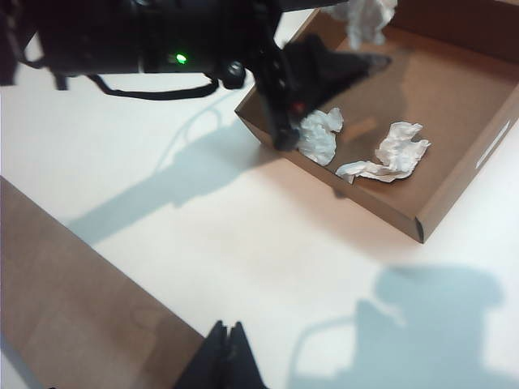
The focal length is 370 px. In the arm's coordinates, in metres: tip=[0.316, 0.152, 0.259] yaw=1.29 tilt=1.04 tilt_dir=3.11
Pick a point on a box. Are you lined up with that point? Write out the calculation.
Box: pixel (449, 81)
Where the gripper would land, going straight down: (369, 361)
Offset right in the image ≈ 0.098 m
Offset up in the image ≈ 0.238 m
Image right, in the arm's axes = (cos(yaw), sin(yaw)) = (cos(1.29), sin(1.29)) = (0.277, 0.961)
Image up, in the arm's axes = (-sin(yaw), cos(yaw)) = (-0.961, 0.277)
Move = offset right × image right + offset up × image up = 0.098 × (0.277, 0.961) + 0.238 × (-0.961, 0.277) = (-0.202, 0.160) m
Goal = tip + move = (0.316, 0.152) + (-0.202, 0.160) = (0.114, 0.312) m
Length of the move = √((-0.202)² + 0.160²) = 0.258 m
Lined up (within 0.02 m)? 0.258 ≥ 0.02, so no
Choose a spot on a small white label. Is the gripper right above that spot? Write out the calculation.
Small white label: pixel (482, 160)
Where the gripper would land, going straight down: (369, 361)
Offset right in the image ≈ 0.103 m
Offset up in the image ≈ 0.141 m
Image right, in the arm's axes = (cos(yaw), sin(yaw)) = (cos(1.29), sin(1.29)) = (0.277, 0.961)
Image up, in the arm's axes = (-sin(yaw), cos(yaw)) = (-0.961, 0.277)
Move = offset right × image right + offset up × image up = 0.103 × (0.277, 0.961) + 0.141 × (-0.961, 0.277) = (-0.107, 0.138) m
Goal = tip + move = (0.316, 0.152) + (-0.107, 0.138) = (0.209, 0.290) m
Length of the move = √((-0.107)² + 0.138²) = 0.175 m
Lined up (within 0.02 m)? 0.175 ≥ 0.02, so no
